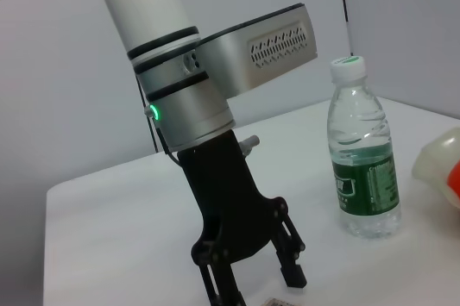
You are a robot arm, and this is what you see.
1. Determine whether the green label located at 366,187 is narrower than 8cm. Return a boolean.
True
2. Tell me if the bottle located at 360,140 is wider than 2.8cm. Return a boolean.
True
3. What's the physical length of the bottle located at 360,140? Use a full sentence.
The estimate for the length of the bottle located at 360,140 is 18cm.
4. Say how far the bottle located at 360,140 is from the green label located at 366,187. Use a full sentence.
The Euclidean distance from the bottle located at 360,140 to the green label located at 366,187 measures 5cm.
